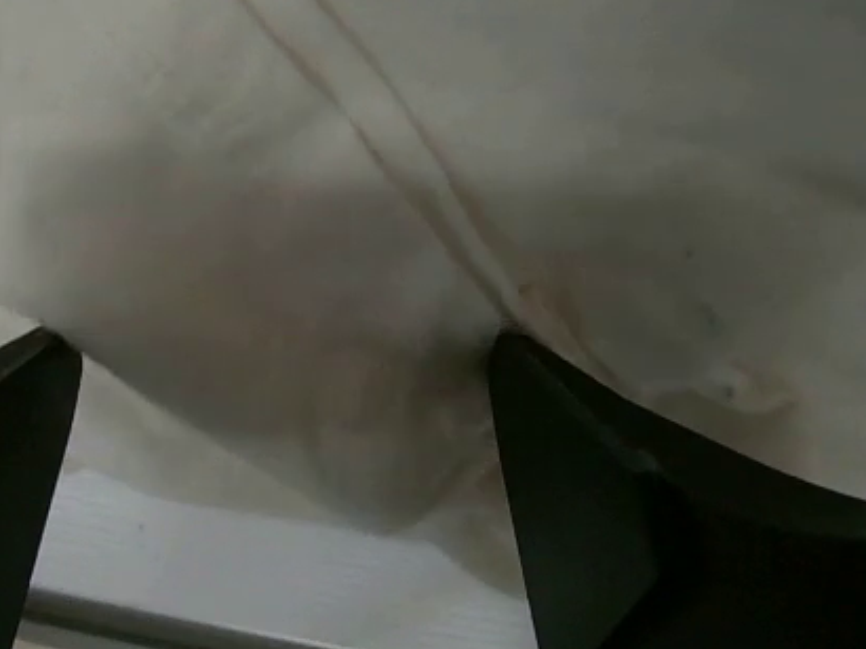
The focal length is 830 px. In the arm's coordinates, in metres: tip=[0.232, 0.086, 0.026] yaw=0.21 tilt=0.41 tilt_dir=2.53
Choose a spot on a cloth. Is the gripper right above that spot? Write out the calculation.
Cloth: at (338, 20)
Spot straight below the gripper: (311, 298)
Error right in the picture ≈ 0.004 m
Error up in the picture ≈ 0.055 m
Picture right, in the arm's axes = (cos(yaw), sin(yaw)) = (cos(0.21), sin(0.21)) = (0.978, 0.208)
Picture up, in the arm's axes = (-sin(yaw), cos(yaw)) = (-0.208, 0.978)
Move = error right * picture right + error up * picture up = 0.004 * (0.978, 0.208) + 0.055 * (-0.208, 0.978) = (-0.008, 0.055) m
New position = tip + move = (0.232, 0.086) + (-0.008, 0.055) = (0.224, 0.141) m
Length of the move = sqrt((-0.008)^2 + 0.055^2) = 0.056 m
Lined up (within 0.02 m)? 0.056 >= 0.02, so no
